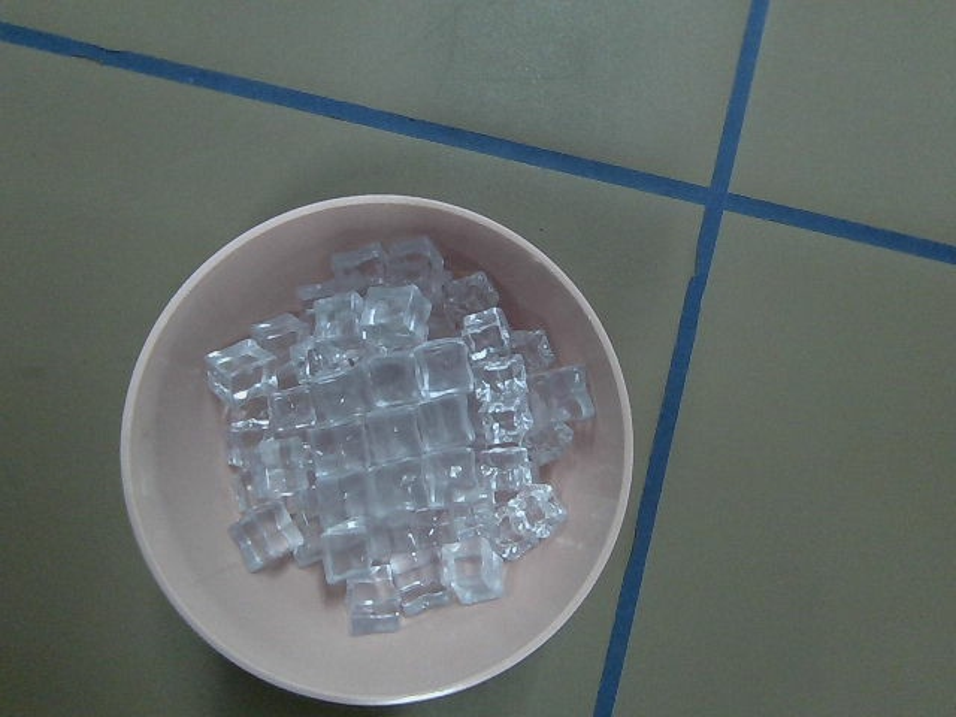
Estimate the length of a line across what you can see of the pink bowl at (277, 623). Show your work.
Actual size ≈ 20.1 cm
Edge pixels: (121, 450), (631, 450)
Apparent size = 631 − 121 = 510 px
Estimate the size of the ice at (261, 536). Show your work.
Actual size ≈ 2.5 cm
Edge pixels: (241, 548), (290, 519)
Apparent size = √((290 − 241)² + (548 − 519)²) = 57 px
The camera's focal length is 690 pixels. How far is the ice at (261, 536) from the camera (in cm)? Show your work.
Depth = focal length × actual size / apparent size = 690 × 2.5 / 57 = 30.3 cm
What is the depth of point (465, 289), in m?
0.32
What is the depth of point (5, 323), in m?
0.36
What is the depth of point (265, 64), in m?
0.37
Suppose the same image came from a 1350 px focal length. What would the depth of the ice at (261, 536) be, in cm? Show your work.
Depth = focal length × actual size / apparent size = 1350 × 2.5 / 57 = 59.2 cm
